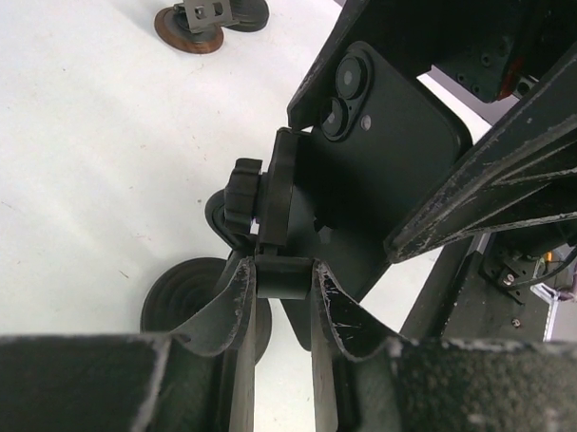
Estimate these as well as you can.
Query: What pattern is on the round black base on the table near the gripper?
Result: Concentric rings
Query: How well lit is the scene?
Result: The scene is brightly lit, with the white tabletop clearly visible.
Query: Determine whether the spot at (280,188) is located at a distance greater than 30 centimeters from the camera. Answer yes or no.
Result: no
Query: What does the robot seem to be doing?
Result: It seems to be handling a black phone at a black stand or holder on a white table.
